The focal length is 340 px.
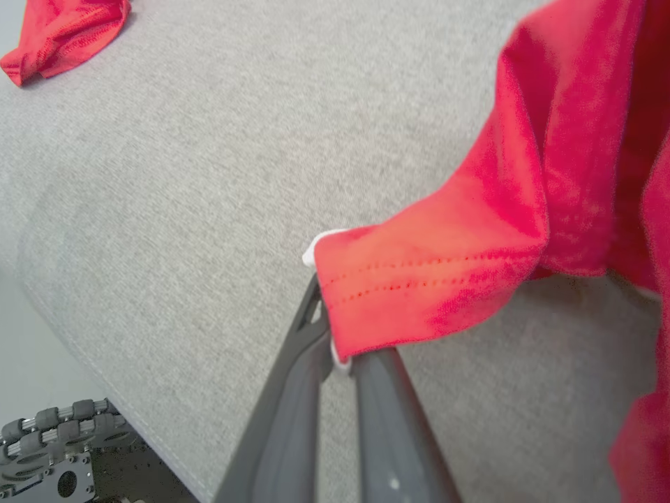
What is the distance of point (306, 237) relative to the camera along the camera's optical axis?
0.169m

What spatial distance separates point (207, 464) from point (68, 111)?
0.958ft

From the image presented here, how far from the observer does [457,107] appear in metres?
0.176

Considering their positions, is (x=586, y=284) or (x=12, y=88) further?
(x=12, y=88)

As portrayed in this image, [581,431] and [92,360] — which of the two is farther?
[92,360]

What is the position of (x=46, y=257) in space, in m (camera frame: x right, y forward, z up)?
(-0.201, 0.228, -0.004)

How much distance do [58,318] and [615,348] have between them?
0.290m

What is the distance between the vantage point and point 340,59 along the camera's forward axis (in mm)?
210

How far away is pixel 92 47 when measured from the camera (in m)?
0.291

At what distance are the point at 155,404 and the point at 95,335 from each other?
6.3 cm

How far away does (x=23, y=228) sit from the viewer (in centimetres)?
24.6

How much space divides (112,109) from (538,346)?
1.014ft

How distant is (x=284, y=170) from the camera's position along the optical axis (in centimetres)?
18.7

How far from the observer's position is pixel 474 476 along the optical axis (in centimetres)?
12.2

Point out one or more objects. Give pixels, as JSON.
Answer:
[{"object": "roller wheel", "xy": [45, 434]}, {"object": "shorts", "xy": [437, 294]}]

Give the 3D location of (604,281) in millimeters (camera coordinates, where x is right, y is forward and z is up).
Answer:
(101, 129, -11)

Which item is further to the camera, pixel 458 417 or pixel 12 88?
pixel 12 88

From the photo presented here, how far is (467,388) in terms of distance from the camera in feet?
0.429
